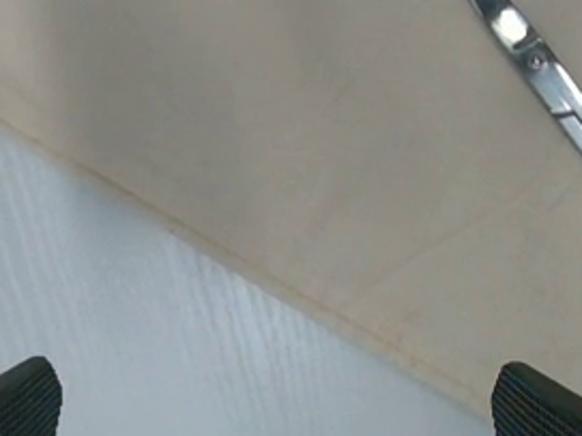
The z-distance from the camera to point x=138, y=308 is 257 mm.
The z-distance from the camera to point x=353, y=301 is 257 mm.
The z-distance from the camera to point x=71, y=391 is 265 mm.
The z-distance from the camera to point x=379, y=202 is 248 mm.
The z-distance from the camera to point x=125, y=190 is 247 mm.
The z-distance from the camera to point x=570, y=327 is 259 mm.
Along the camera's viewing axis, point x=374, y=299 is 256 mm out.
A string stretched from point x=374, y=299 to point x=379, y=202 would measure 30 mm.
